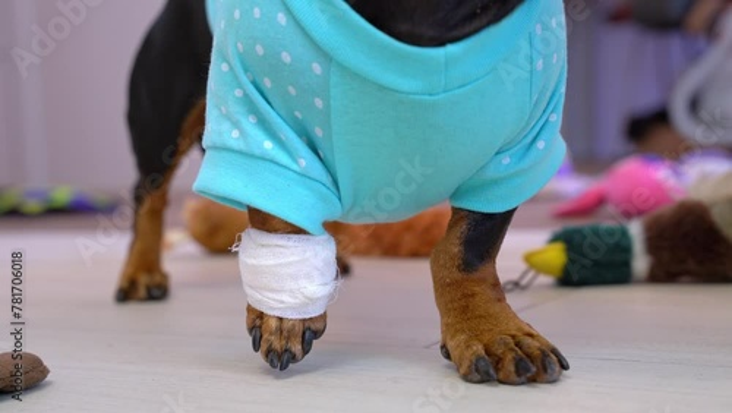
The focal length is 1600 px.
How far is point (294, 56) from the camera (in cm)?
65.4
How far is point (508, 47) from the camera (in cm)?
65.8
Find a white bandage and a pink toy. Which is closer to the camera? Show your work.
White bandage: at (287, 273), depth ~ 67.0 cm
Pink toy: at (630, 189), depth ~ 131.9 cm
Compare the depths: 67.0 < 131.9
Closer to the camera: white bandage
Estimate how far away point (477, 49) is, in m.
0.651
